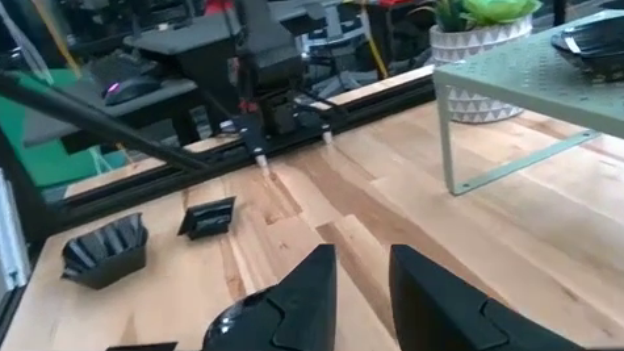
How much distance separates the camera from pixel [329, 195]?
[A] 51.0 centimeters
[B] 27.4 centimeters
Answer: A
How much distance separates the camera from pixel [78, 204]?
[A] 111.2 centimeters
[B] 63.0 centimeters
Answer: B
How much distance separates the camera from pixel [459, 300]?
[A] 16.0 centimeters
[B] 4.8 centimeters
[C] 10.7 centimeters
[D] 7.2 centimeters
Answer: D
